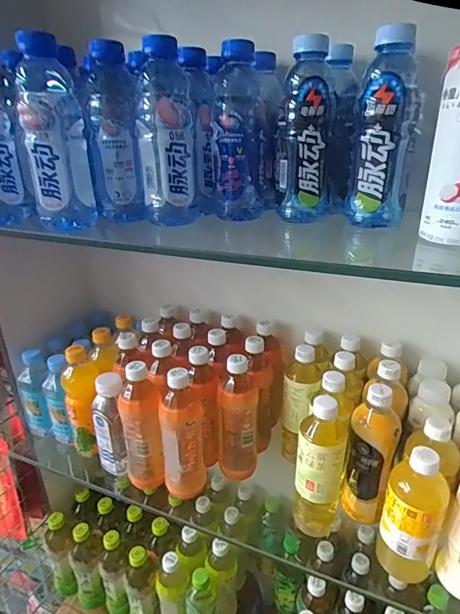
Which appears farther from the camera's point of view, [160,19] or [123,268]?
[123,268]

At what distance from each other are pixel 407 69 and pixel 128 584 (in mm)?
953

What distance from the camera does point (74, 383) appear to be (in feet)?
2.128

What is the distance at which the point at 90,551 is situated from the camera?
83.0 cm

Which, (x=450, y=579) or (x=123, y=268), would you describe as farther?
(x=123, y=268)

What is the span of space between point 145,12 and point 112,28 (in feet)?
0.204

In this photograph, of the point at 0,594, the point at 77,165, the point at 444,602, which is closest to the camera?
the point at 77,165

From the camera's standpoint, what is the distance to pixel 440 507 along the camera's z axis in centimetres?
45.4

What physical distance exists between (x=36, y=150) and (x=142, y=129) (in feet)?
0.403

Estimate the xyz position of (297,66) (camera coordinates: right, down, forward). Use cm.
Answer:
(7.9, -27.9, 45.4)

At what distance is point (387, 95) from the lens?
412 millimetres

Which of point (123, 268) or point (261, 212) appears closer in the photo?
point (261, 212)

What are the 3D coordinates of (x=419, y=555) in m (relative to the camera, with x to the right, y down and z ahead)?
(0.231, 0.303, 0.476)

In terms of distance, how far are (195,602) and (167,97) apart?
2.730 ft

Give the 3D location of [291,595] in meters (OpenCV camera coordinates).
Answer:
(0.126, 0.593, 0.802)

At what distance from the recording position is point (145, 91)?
45.3cm

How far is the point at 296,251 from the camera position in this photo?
529mm

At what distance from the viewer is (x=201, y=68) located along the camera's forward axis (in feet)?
1.612

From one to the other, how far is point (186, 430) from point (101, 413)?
5.84 inches

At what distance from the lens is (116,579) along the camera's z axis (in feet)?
2.590

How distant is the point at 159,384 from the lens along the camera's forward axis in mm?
628

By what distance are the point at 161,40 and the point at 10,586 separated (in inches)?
57.78

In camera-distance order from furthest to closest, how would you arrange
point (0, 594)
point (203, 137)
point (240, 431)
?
point (0, 594) > point (240, 431) > point (203, 137)
